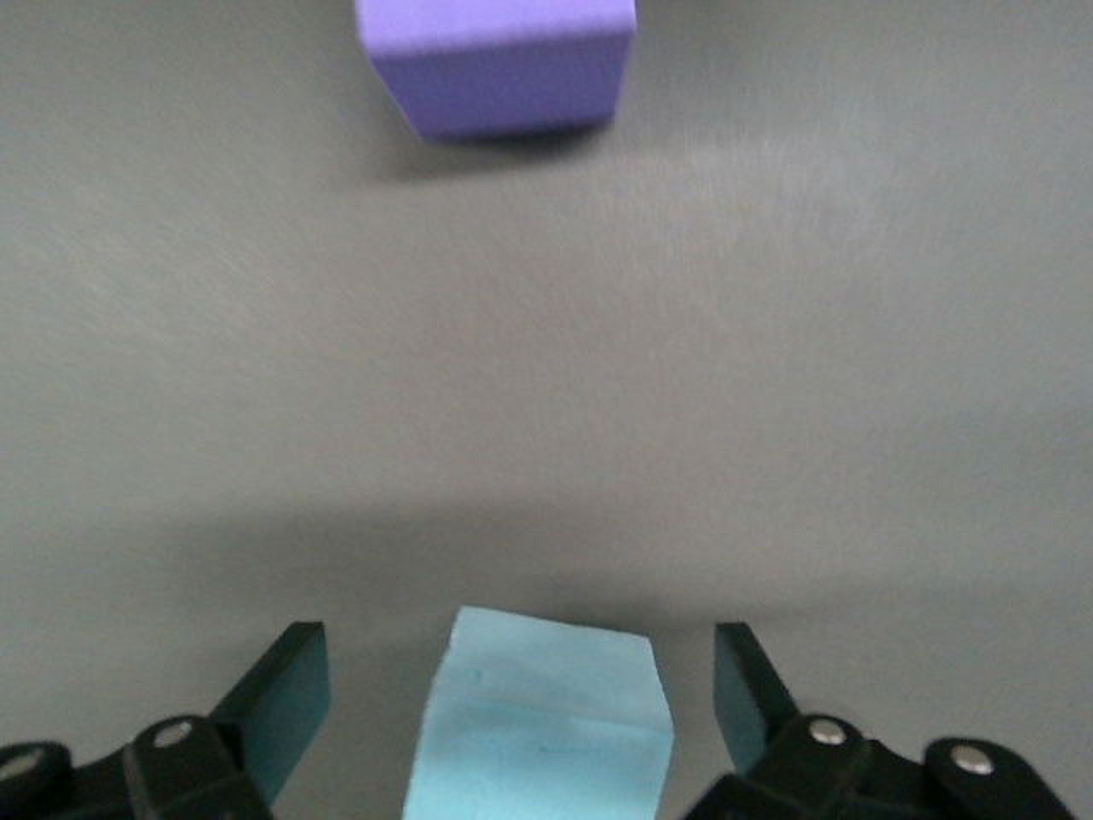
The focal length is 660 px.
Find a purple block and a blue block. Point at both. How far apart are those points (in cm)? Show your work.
Purple block: at (496, 60), depth ≈ 16.3 cm
Blue block: at (547, 730), depth ≈ 15.5 cm
Gap in the image plane ≈ 16.3 cm
Depth gap = 16.3 - 15.5 = 0.8 cm
Distance = √(gap in the image plane² + depth gap²) = √(16.3² + 0.8²) = 16.3 cm
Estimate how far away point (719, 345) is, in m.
0.212
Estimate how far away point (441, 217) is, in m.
0.210
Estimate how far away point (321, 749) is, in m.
0.222
